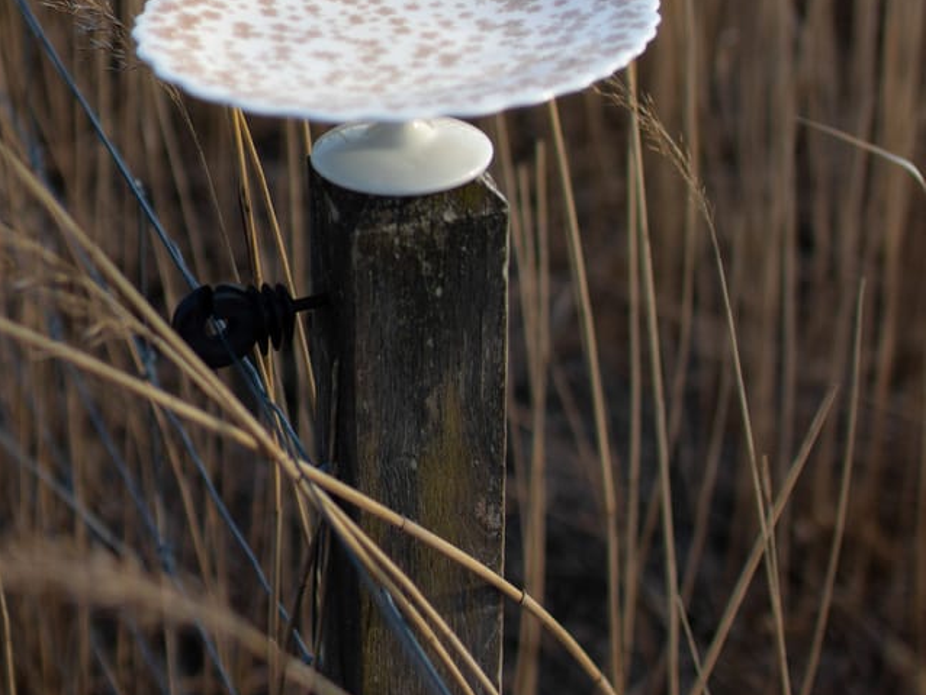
Along the viewing direction, how far away is the white cake stand? Give it in cm.
Approx. 90.6 centimetres.

